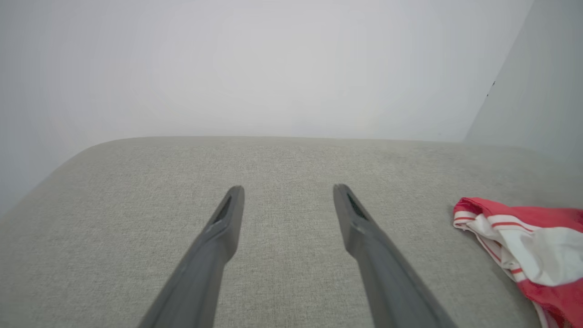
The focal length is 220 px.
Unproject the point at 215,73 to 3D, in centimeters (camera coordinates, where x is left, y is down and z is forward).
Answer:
(18.3, -20.2, 54.8)

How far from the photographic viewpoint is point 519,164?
432mm

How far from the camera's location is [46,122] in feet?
1.80

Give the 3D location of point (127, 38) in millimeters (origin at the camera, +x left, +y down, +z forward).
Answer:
(358, -259, 482)

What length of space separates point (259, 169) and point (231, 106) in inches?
12.21

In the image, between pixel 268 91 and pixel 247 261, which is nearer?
pixel 247 261

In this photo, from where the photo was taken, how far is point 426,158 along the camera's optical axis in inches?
16.03

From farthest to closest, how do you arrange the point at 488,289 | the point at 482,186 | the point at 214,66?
the point at 214,66 > the point at 482,186 > the point at 488,289

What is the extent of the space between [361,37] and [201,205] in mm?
527

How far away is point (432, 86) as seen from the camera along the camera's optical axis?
2.106 feet

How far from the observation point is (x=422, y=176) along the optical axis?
0.35m

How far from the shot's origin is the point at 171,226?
24.5 cm

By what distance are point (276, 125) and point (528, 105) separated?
0.78 meters

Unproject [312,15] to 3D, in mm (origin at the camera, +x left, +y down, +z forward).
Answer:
(-50, -316, 504)

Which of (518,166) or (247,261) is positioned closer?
(247,261)

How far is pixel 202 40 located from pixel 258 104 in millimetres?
195

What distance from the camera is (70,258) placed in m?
0.21

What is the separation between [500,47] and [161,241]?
91.2cm

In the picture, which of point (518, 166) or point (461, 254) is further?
point (518, 166)

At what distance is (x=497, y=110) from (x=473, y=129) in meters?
0.09

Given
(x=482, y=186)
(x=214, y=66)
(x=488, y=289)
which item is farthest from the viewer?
(x=214, y=66)

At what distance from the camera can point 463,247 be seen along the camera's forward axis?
242mm

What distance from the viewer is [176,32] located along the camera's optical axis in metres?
0.49
